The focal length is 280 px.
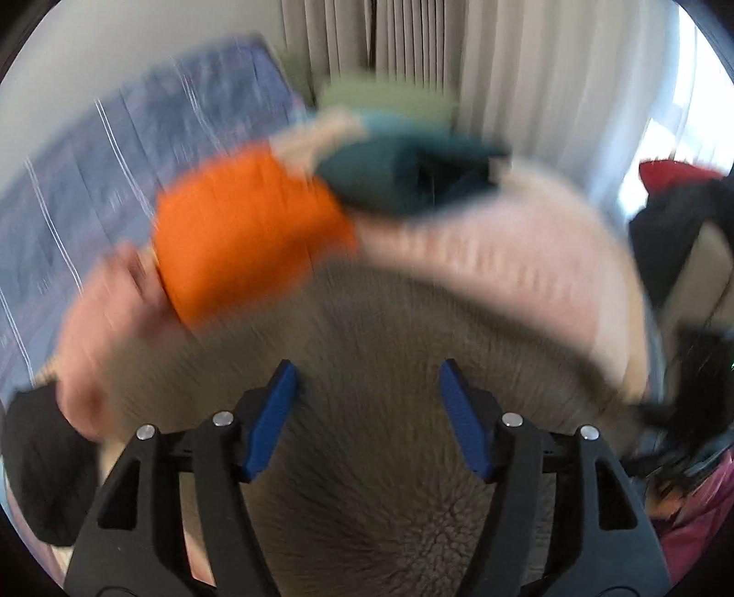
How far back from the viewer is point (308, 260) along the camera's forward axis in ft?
0.966

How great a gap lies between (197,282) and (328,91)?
3.171 feet

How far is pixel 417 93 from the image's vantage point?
0.718 meters

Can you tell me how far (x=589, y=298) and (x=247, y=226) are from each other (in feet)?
1.278

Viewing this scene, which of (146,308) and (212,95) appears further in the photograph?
(212,95)

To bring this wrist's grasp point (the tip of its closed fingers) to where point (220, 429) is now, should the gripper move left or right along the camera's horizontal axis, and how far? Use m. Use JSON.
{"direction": "left", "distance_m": 0.044}

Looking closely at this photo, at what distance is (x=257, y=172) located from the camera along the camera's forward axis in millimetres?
332

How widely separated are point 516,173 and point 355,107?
62.7cm

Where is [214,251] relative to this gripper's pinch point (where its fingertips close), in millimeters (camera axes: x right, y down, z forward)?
(-146, -74, 110)

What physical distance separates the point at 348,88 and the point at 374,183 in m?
0.773

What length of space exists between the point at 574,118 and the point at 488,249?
29.41 inches

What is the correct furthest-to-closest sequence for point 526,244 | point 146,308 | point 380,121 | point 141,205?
point 380,121 > point 141,205 > point 526,244 > point 146,308

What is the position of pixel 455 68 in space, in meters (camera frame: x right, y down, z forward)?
(0.294, -0.743, 0.680)

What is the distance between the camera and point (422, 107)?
714 mm

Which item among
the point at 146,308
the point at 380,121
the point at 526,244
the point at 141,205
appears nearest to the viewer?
the point at 146,308

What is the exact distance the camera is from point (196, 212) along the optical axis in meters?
0.295

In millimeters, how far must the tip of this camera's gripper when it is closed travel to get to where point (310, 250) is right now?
187

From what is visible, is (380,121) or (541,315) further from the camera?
(380,121)

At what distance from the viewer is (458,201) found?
14.32 inches

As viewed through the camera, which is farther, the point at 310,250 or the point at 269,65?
the point at 269,65

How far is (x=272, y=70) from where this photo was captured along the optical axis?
729mm

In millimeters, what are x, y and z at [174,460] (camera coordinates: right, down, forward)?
(-60, 52, 60)

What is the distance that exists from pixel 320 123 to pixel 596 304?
2.179 ft

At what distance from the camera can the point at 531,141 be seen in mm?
719

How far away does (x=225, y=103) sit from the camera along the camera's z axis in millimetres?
668

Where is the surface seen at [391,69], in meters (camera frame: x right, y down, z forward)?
(0.090, -0.813, 0.784)
